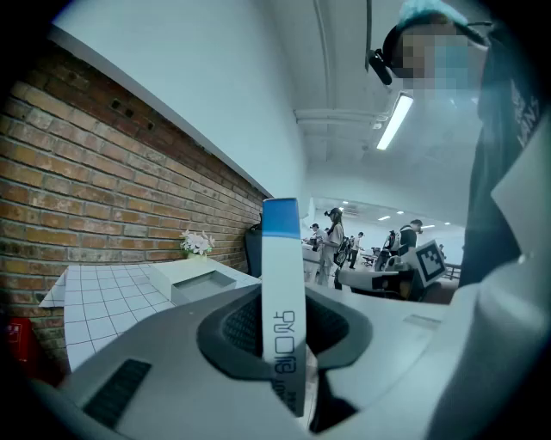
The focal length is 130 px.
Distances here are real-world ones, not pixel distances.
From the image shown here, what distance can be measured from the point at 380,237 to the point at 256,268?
5.096 m

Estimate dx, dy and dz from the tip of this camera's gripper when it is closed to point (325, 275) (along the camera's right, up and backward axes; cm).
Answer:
(70.8, -78.0, -167.3)

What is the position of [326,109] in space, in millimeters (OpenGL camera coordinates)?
(724, 1601, -1488)

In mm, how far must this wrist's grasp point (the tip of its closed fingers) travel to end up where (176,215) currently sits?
765

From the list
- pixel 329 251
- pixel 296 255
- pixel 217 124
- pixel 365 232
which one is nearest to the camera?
pixel 296 255

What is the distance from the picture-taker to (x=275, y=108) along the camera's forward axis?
113.9cm

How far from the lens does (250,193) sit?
130.9cm

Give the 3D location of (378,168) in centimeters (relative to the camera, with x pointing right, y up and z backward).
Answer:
(263.3, 134.1, -274.6)

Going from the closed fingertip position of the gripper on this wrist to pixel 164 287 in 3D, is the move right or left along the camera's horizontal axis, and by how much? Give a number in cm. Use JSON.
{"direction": "left", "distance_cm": 39.8}

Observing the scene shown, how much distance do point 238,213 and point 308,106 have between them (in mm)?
2070

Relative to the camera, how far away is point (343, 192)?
3006mm

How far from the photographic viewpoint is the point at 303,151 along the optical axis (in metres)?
2.639

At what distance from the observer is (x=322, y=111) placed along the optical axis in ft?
5.024

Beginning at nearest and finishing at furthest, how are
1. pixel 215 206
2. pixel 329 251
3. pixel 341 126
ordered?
1. pixel 215 206
2. pixel 329 251
3. pixel 341 126

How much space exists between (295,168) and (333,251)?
1.535 metres

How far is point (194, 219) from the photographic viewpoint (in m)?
0.739

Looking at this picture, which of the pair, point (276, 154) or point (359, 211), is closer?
point (276, 154)

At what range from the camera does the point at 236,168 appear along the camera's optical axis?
0.904 metres

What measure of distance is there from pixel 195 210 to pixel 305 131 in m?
2.652

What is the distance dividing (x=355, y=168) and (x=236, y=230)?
3.316m

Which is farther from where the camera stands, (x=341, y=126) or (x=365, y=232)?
(x=365, y=232)

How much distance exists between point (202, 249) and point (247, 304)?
700 mm

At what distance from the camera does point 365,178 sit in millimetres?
2846

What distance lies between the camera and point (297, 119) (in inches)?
72.20

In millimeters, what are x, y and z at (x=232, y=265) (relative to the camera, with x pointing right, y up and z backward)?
(-432, -460, -1208)

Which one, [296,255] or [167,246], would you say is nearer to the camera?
[296,255]

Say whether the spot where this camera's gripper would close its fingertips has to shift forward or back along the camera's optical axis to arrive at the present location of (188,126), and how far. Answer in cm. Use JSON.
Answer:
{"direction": "forward", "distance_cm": 35.3}
